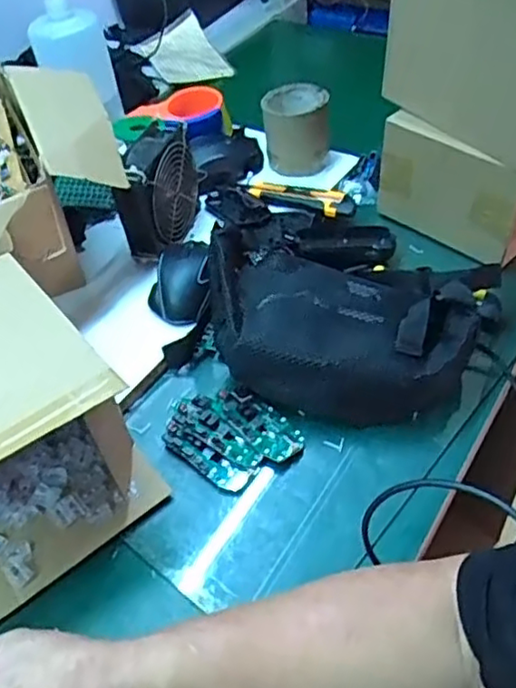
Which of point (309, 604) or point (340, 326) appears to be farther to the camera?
point (340, 326)

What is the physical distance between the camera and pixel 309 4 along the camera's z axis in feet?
4.441

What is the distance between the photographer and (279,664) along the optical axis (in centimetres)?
39.1

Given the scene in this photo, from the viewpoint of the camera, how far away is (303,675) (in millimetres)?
390

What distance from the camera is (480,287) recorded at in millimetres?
631

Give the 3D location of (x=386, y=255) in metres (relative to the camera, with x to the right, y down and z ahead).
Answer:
(0.139, -0.096, 0.700)

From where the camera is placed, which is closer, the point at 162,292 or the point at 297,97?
the point at 162,292

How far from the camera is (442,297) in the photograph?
1.935 ft

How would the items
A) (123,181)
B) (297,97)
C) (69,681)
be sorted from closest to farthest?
1. (69,681)
2. (123,181)
3. (297,97)

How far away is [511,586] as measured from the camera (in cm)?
39.8

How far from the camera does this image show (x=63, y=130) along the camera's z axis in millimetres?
643

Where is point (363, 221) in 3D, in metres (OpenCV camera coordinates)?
(0.122, -0.142, 0.750)

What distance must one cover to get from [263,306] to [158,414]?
0.142m

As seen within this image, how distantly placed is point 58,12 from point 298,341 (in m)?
0.584

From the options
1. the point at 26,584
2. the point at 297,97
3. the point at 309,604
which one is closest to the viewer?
the point at 309,604

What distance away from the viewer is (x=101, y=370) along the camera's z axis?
1.505 ft

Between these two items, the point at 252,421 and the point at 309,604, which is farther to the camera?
the point at 252,421

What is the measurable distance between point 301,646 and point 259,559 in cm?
12.0

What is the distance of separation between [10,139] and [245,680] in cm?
53.8

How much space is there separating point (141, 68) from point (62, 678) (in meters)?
1.055

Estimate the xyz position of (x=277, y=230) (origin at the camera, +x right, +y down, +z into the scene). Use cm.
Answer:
(2.2, -13.0, 73.8)

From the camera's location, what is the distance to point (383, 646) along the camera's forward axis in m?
0.396

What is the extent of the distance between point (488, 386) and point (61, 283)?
0.467m
